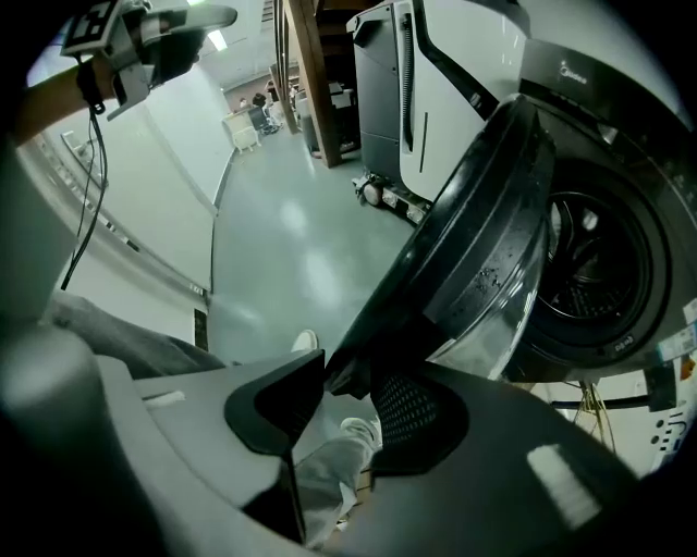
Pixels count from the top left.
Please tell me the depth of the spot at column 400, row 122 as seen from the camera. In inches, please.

19.8 inches.

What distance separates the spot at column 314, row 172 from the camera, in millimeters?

1404 millimeters.

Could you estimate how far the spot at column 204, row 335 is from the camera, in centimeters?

69.2 centimeters.

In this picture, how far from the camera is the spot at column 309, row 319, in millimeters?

727 millimeters.

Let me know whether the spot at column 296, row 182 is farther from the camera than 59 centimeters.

Yes.

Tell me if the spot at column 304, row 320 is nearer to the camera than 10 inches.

No.

